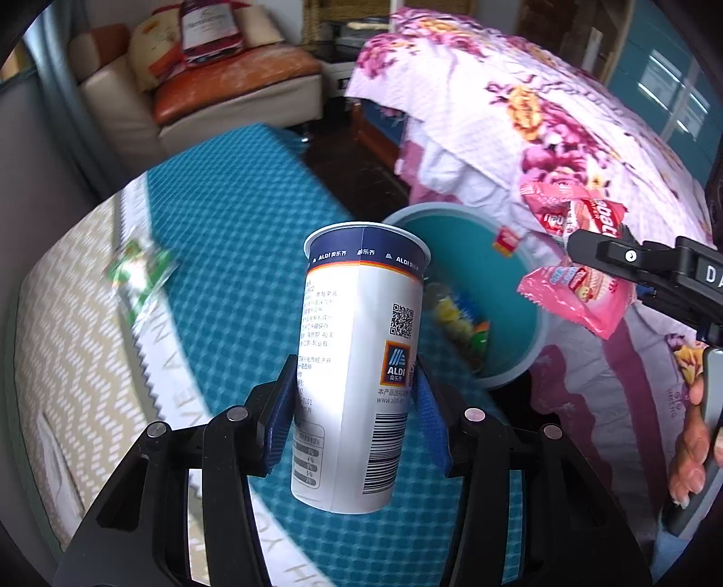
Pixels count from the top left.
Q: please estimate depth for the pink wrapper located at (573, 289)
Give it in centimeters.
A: 11.1 cm
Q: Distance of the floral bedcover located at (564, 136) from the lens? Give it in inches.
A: 10.5 in
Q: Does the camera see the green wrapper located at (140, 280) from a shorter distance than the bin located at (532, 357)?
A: Yes
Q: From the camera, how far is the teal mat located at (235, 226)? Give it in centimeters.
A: 24.7 cm
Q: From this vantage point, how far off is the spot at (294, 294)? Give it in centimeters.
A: 21.5 cm
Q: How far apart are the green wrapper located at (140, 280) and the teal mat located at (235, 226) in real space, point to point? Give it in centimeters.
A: 10.7 cm
